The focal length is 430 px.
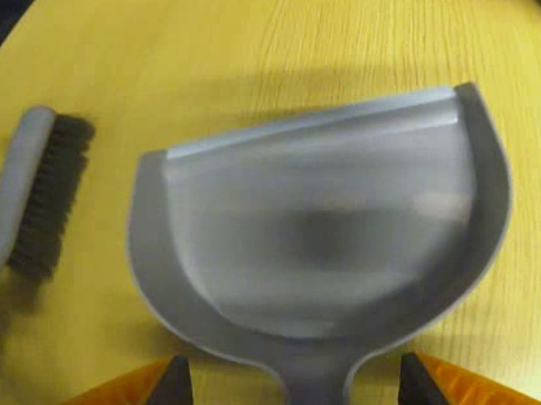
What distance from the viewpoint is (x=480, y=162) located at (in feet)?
0.612

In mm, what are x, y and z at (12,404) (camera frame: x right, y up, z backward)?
(-185, -165, -221)

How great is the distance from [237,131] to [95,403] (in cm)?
17.5

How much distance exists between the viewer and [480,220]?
17.6 cm

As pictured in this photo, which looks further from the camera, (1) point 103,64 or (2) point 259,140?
(1) point 103,64

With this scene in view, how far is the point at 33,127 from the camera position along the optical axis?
0.245 m

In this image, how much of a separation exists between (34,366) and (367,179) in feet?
0.829

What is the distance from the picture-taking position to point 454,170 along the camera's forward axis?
0.195m

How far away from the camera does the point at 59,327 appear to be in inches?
9.21

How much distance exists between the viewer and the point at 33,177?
243mm

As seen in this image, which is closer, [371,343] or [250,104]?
[371,343]

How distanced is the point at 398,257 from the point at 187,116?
0.571ft

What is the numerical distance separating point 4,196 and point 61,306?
0.292 ft

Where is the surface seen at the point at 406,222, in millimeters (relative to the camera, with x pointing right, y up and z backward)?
(66, -11, -195)

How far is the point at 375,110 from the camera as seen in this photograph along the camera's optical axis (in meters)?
0.212

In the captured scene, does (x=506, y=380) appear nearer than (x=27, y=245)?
Yes

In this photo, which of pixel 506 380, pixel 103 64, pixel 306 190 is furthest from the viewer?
pixel 103 64

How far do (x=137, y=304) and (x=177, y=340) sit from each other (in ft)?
0.118

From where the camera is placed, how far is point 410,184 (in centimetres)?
20.1

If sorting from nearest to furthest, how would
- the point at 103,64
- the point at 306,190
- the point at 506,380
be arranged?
the point at 506,380 → the point at 306,190 → the point at 103,64

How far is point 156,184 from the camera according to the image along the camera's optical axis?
0.773 feet

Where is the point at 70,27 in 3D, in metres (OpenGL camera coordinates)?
(-0.227, 0.220, -0.391)

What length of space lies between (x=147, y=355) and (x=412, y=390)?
14.8cm
